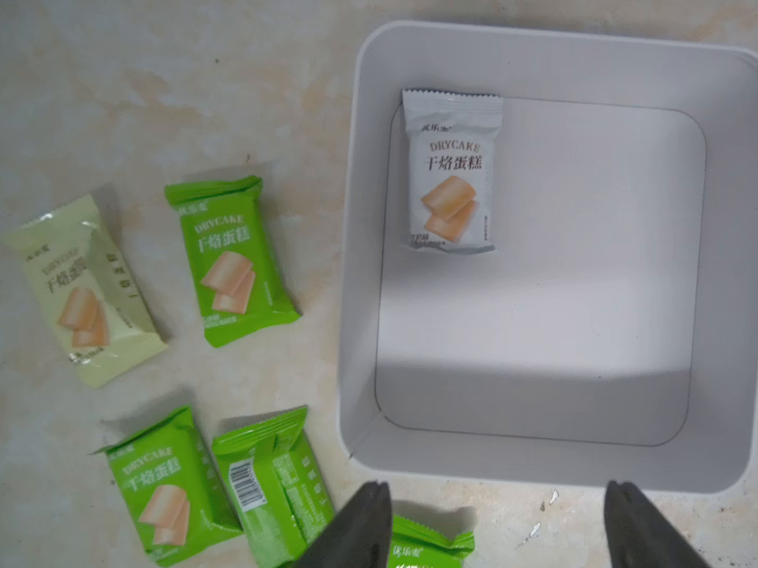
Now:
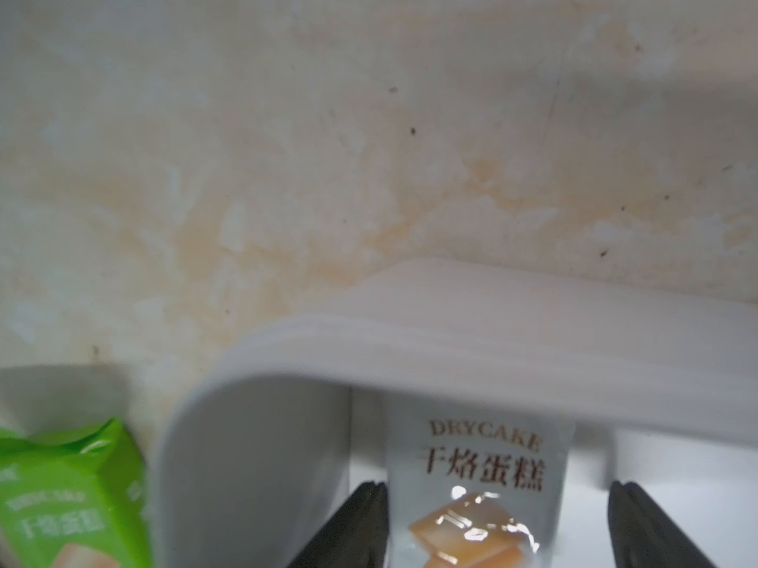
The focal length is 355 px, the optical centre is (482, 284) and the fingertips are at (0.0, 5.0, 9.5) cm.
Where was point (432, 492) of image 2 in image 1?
[431, 180]
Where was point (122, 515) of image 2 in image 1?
[259, 233]
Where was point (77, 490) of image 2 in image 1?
[238, 214]
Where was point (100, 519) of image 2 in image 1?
[247, 233]
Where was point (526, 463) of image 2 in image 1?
[474, 158]
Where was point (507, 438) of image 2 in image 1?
[464, 148]
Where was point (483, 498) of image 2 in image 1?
[455, 178]
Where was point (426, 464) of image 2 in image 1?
[428, 166]
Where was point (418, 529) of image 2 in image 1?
[425, 200]
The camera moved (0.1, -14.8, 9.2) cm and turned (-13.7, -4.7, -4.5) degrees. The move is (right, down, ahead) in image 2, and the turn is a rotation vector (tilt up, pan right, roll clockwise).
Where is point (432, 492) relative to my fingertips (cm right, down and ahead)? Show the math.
Match in image 1: (431, 180)
Lens distortion: small
Corrected for the turn = (431, 180) rotated by (13.7, 4.7, 4.5) degrees = (469, 77)
Parallax in y = 77 - 492 = -415 px
Pixels from centre = 77 - 284 = -207 px
Depth = (focal length · move down - pixels from centre · move ahead) / parallax = (355 · (-14.8) - (-207) · 9.2) / (-415) = (-5254 - (-1904.4)) / (-415) = -3349.6 / (-415) = 8.1 cm
Right of the camera ≈ -1.2 cm
Down from the camera ≈ 4.4 cm
Offset = (right, down, depth) - fingertips = (-1.2, 4.4, 8.1) - (0.0, 5.0, 9.5) = (-1.2, -0.6, -1.4) cm
If I closed now, would that point be between the fingertips? maybe
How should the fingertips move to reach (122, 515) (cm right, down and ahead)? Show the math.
Match in image 1: (259, 233)
Lens distortion: small
Corrected for the turn = (259, 233) rotated by (13.7, 4.7, 4.5) degrees = (292, 129)
Parallax in y = 129 - 515 = -386 px
Pixels from centre = 129 - 284 = -155 px
Depth = (focal length · move down - pixels from centre · move ahead) / parallax = (355 · (-14.8) - (-155) · 9.2) / (-386) = (-5254 - (-1426)) / (-386) = -3828 / (-386) = 9.9 cm
Right of the camera ≈ -10.1 cm
Down from the camera ≈ 6.0 cm
Offset = (right, down, depth) - fingertips = (-10.1, 6.0, 9.9) - (0.0, 5.0, 9.5) = (-10.1, 1.0, 0.4) cm
If I closed now, would that point be between the fingertips? no
